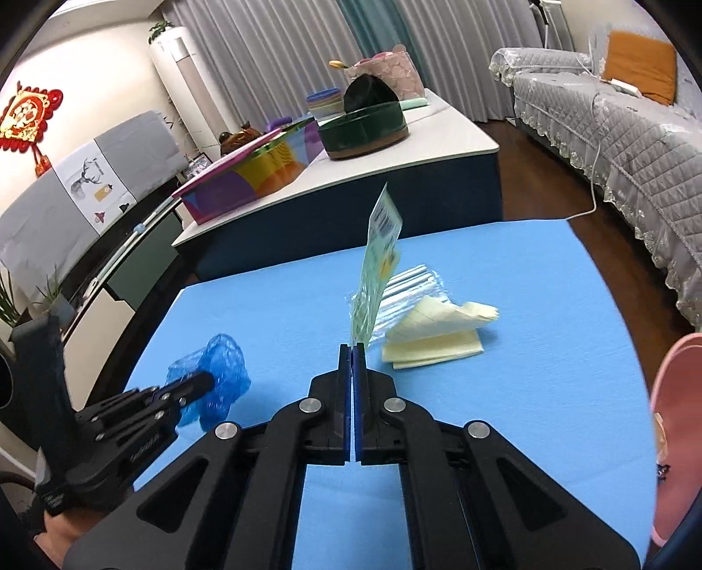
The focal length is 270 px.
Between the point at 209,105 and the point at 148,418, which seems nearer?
the point at 148,418

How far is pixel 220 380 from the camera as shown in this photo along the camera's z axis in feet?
0.601

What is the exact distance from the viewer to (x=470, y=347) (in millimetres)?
207

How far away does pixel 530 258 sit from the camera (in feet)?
0.814

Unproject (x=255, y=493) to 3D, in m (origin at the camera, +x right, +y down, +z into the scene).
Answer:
(-0.021, 0.046, 0.044)

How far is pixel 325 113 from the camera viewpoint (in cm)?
70.7

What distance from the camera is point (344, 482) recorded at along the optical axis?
0.167m

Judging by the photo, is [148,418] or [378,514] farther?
[378,514]

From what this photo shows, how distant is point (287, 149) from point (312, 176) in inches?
2.73

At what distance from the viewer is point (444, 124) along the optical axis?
14.85 inches

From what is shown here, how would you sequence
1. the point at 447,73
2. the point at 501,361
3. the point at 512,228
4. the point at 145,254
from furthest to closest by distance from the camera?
1. the point at 447,73
2. the point at 145,254
3. the point at 512,228
4. the point at 501,361

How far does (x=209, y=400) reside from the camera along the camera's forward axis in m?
0.181

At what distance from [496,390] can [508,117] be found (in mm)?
2225

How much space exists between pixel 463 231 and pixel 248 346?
30.8 cm

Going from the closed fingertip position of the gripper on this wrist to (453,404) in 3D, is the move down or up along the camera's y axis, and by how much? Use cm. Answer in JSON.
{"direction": "down", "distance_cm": 5.3}

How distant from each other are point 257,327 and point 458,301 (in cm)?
24.4

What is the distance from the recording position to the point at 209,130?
1.524 meters

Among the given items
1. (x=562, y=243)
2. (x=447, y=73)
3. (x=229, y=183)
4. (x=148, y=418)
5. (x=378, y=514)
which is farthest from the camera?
(x=447, y=73)

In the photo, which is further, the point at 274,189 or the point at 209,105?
the point at 209,105

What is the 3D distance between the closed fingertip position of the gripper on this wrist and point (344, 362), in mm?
24

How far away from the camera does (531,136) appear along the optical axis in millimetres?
1043

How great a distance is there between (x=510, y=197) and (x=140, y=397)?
3.737 ft

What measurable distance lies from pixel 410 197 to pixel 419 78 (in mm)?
629

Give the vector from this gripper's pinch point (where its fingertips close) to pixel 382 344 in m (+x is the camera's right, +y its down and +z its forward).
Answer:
(0.028, 0.014, 0.109)

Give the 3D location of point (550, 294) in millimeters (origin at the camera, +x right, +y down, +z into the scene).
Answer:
(193, 7, 208)

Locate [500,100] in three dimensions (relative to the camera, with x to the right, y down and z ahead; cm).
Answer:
(113.1, -141.4, 143.1)

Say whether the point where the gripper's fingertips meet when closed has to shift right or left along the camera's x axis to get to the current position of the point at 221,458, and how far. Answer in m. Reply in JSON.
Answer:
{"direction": "left", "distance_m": 0.034}
